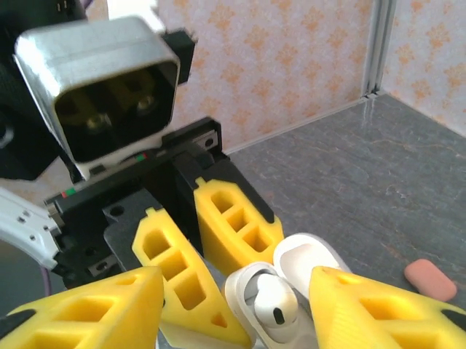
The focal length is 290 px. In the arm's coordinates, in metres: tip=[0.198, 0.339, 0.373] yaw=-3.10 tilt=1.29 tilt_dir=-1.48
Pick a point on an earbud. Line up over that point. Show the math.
Earbud: pixel (275, 305)
Going straight down, the gripper lands at: (242, 293)
Offset right in the image ≈ 0.011 m
Offset up in the image ≈ -0.006 m
Image right, in the arm's axes = (cos(yaw), sin(yaw)) = (cos(-3.10), sin(-3.10)) = (-0.999, -0.042)
Image up, in the arm's axes = (-sin(yaw), cos(yaw)) = (0.042, -0.999)
Move = offset right · image right + offset up · image up = 0.011 · (-0.999, -0.042) + (-0.006) · (0.042, -0.999) = (-0.011, 0.006) m
Target = tip + move = (0.198, 0.339) + (-0.011, 0.006) = (0.187, 0.345) m
Length of the move = √((-0.011)² + 0.006²) = 0.013 m
Lined up before the move (within 0.02 m)? 0.013 < 0.02, so yes
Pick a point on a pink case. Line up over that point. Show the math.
Pink case: pixel (429, 280)
Going straight down, the gripper lands at: (242, 293)
Offset right in the image ≈ 0.216 m
Offset up in the image ≈ 0.142 m
Image right, in the arm's axes = (cos(yaw), sin(yaw)) = (cos(-3.10), sin(-3.10)) = (-0.999, -0.042)
Image up, in the arm's axes = (-sin(yaw), cos(yaw)) = (0.042, -0.999)
Move = offset right · image right + offset up · image up = 0.216 · (-0.999, -0.042) + 0.142 · (0.042, -0.999) = (-0.210, -0.151) m
Target = tip + move = (0.198, 0.339) + (-0.210, -0.151) = (-0.012, 0.188) m
Length of the move = √((-0.210)² + (-0.151)²) = 0.259 m
Lined up before the move (within 0.02 m)? 0.259 ≥ 0.02, so no
